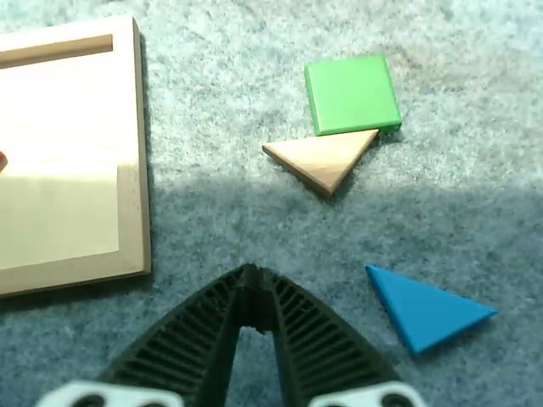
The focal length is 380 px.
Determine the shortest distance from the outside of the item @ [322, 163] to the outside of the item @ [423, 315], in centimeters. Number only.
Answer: 3.0
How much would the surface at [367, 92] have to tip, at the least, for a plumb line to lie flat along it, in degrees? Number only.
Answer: 90
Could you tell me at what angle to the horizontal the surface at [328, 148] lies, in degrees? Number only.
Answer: 2
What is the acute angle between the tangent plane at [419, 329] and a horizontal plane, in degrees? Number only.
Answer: 2
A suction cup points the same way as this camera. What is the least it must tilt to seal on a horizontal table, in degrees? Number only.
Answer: 17
